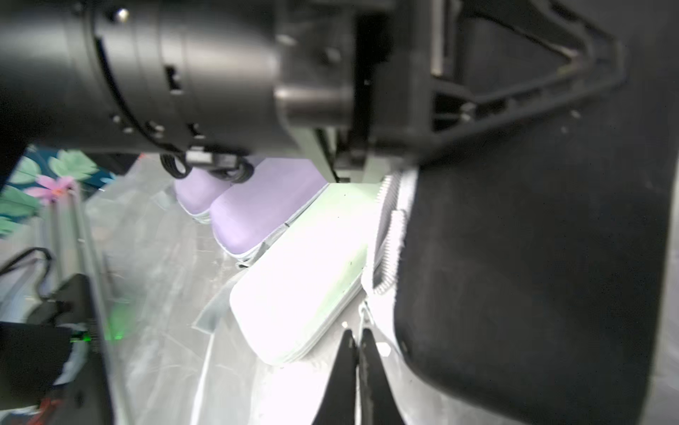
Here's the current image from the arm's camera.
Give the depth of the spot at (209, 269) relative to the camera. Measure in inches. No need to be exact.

Roughly 11 in.

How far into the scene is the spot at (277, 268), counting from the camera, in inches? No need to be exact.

Depth: 8 in.

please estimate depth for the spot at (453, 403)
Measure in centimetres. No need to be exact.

Around 16 cm.

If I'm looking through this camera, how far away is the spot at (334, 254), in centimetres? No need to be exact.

The camera is 19 cm from the spot at (334, 254).

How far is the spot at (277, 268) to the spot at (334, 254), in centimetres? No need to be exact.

approx 5 cm

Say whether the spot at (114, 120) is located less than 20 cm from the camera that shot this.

Yep.

